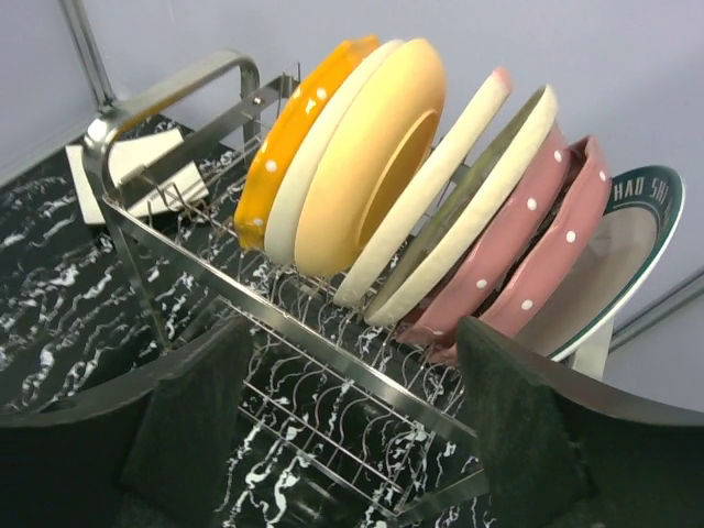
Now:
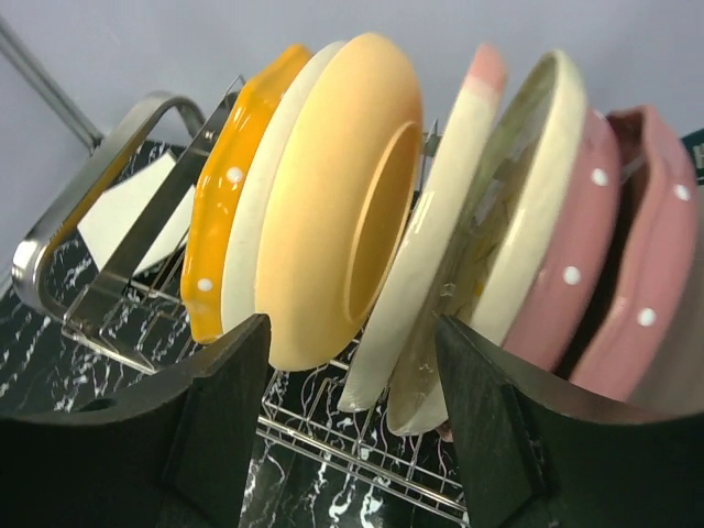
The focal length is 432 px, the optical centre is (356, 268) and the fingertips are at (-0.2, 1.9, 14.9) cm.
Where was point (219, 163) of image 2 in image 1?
[311, 85]
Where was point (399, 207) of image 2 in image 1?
[409, 174]
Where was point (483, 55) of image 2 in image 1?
[501, 70]
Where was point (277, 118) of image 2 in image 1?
[357, 71]
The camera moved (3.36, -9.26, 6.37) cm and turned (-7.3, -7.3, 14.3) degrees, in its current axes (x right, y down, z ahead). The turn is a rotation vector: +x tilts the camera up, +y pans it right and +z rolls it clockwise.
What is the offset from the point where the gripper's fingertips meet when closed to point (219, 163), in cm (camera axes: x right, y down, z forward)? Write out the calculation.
Same point in image 1: (311, 85)
Lens distortion: small
With the camera's turn undone = (311, 85) rotated by (7.3, 7.3, -14.3) degrees = (312, 30)
Shift in y = 30 - 163 = -133 px
Pixels from centre = 30 - 268 = -238 px
Depth = (focal length * move down - pixels from centre * move ahead) / shift = (432 * (-9.26) - (-238) * 6.37) / (-133) = (-4000.32 - (-1516.06)) / (-133) = -2484.26 / (-133) = 18.7 cm
Right of the camera = (x - centre x) * depth / focal length = (219 - 356) * 18.7 / 432 = -5.9 cm
Down from the camera = (y - centre y) * depth / focal length = (163 - 268) * 18.7 / 432 = -4.5 cm
From the fingertips = (right, down, depth) - fingertips = (-5.9, -4.5, 18.7) - (-0.2, 1.9, 14.9) = (-5.7, -6.4, 3.8) cm
Would the fingertips close on that exact spot? no
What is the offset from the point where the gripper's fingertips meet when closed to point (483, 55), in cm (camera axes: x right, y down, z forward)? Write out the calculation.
Same point in image 1: (501, 70)
Lens distortion: small
With the camera's turn undone = (501, 70) rotated by (7.3, 7.3, -14.3) degrees = (510, -54)
Shift in y = -54 - 55 = -109 px
Pixels from centre = -54 - 268 = -322 px
Depth = (focal length * move down - pixels from centre * move ahead) / shift = (432 * (-9.26) - (-322) * 6.37) / (-109) = (-4000.32 - (-2051.14)) / (-109) = -1949.18 / (-109) = 17.9 cm
Right of the camera = (x - centre x) * depth / focal length = (483 - 356) * 17.9 / 432 = 5.3 cm
Down from the camera = (y - centre y) * depth / focal length = (55 - 268) * 17.9 / 432 = -8.8 cm
From the fingertips = (right, down, depth) - fingertips = (5.3, -8.8, 17.9) - (-0.2, 1.9, 14.9) = (5.5, -10.7, 3.0) cm
Would the fingertips close on that exact spot? no
